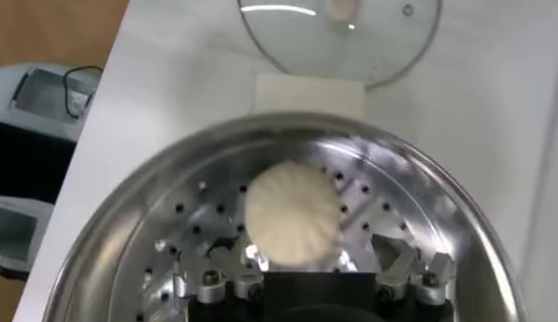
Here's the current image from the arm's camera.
| tray in frame | Yes. |
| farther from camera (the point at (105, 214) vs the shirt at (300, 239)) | Shirt not visible. |
